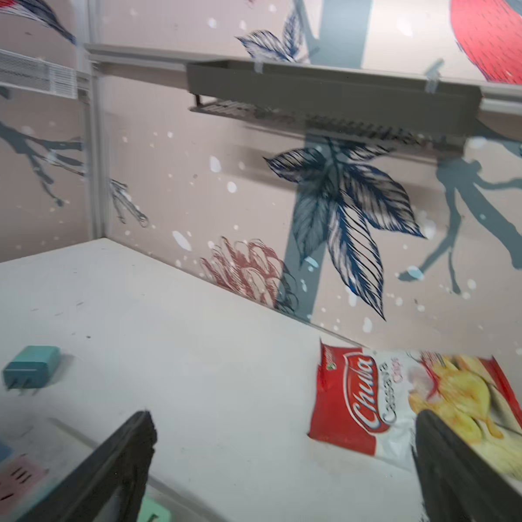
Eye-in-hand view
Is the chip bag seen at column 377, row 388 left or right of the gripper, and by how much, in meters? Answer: 0.136 meters right
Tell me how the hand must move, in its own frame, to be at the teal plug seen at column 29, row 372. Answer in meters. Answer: 0.302 meters left / 0.187 meters down / 0.196 meters forward
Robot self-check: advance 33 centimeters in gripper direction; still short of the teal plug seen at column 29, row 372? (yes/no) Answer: no
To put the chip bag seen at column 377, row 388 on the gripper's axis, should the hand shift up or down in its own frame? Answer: down
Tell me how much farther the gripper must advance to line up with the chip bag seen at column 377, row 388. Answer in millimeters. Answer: around 231 millimeters
